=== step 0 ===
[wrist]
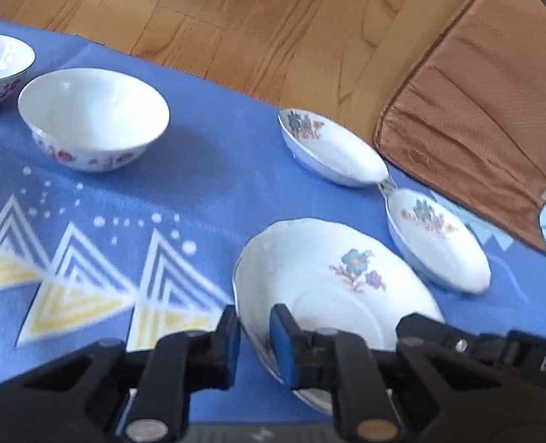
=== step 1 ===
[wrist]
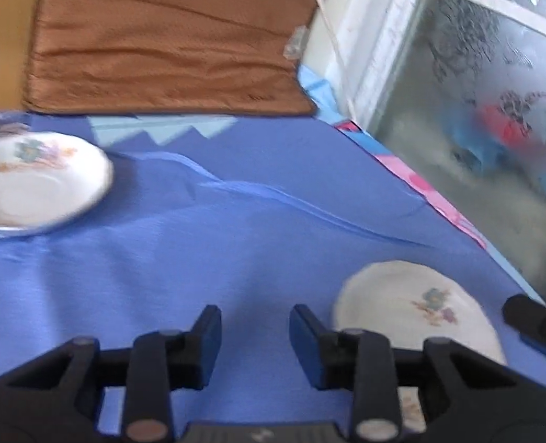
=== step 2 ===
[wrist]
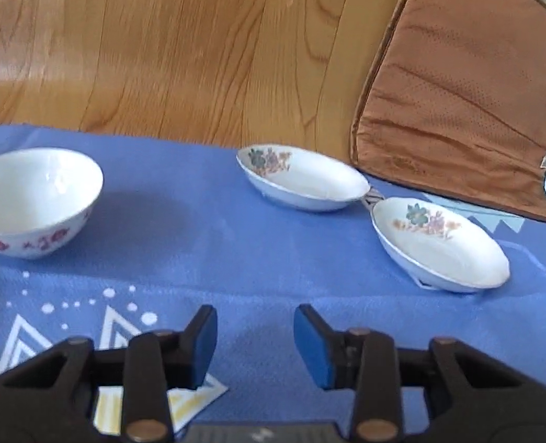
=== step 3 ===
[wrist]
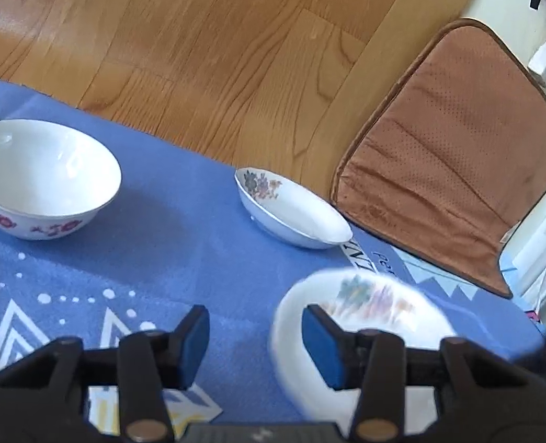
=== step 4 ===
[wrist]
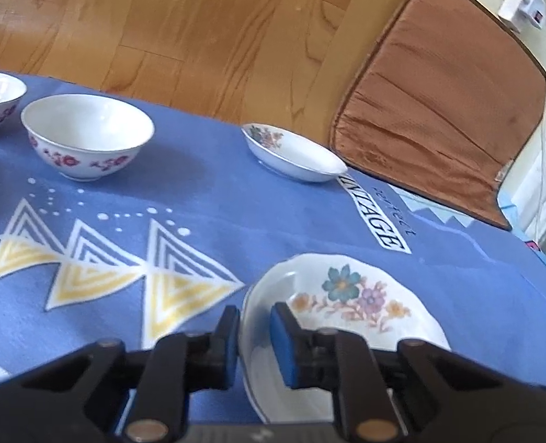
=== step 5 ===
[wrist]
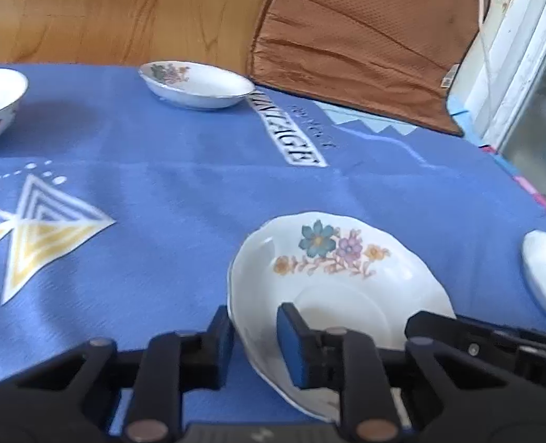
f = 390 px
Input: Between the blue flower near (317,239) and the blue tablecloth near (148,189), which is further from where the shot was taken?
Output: blue tablecloth
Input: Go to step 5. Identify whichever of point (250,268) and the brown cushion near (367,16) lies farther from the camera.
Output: brown cushion near (367,16)
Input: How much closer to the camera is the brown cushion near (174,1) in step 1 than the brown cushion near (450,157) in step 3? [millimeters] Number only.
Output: 98
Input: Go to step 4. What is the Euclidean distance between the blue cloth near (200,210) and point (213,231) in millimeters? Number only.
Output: 23
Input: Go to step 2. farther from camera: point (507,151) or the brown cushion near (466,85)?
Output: point (507,151)
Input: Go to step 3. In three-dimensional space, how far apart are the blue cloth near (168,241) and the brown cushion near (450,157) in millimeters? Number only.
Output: 415
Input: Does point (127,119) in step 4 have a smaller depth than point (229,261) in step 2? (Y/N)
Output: N
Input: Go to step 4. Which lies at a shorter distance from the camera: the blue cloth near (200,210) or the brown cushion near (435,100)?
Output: blue cloth
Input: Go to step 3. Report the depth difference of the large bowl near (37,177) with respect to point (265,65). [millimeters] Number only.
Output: -225
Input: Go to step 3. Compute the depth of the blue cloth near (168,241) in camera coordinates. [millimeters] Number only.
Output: 238
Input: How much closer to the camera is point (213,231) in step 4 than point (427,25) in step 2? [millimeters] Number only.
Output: 146
